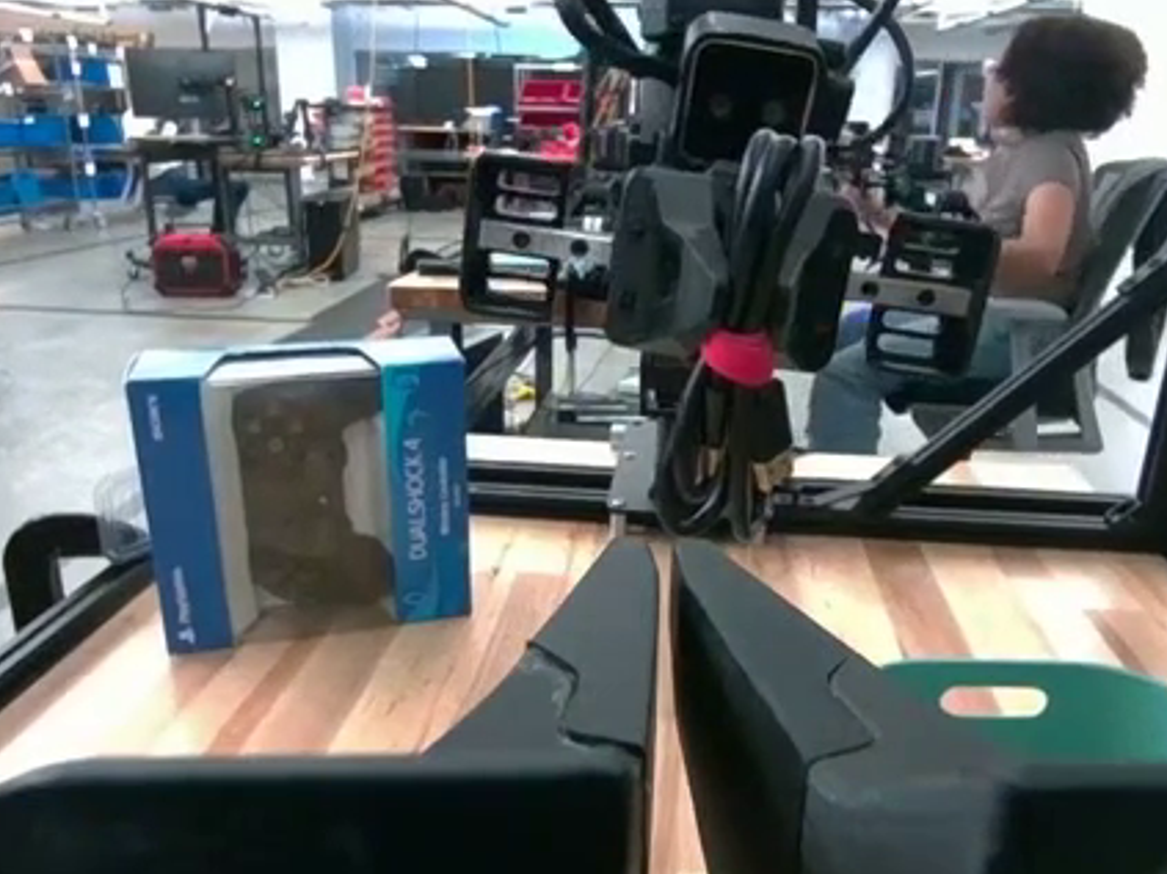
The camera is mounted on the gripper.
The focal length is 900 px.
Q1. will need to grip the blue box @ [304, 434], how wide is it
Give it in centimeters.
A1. 17.4

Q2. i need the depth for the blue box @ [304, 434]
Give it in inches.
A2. 20.1

